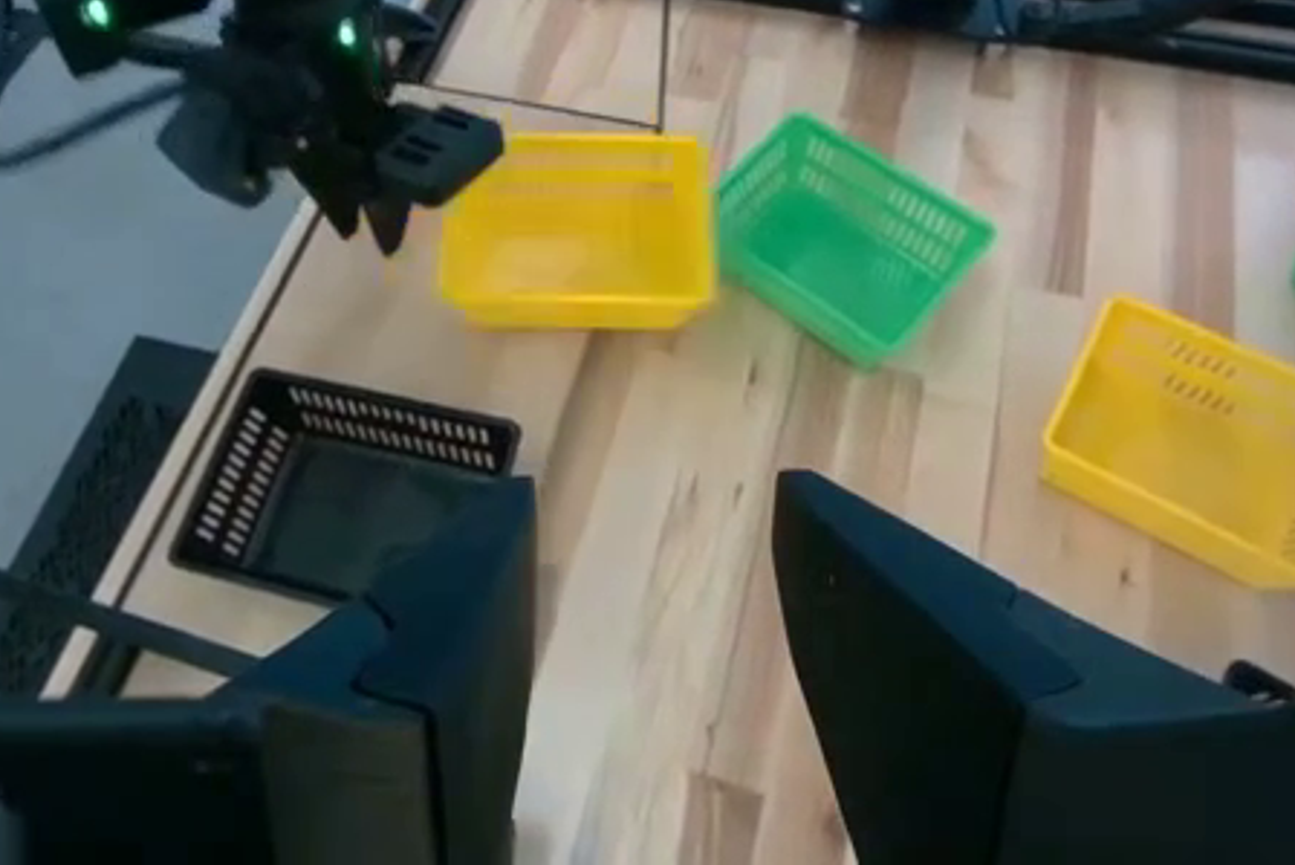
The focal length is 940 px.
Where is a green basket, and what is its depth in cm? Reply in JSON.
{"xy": [851, 244], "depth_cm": 63.2}
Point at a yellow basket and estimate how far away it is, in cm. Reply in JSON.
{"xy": [1215, 446], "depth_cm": 54.3}
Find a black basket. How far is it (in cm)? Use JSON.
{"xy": [348, 470], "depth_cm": 55.0}
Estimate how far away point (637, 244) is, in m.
0.629
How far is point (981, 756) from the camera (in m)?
0.063
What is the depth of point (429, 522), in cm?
53.1
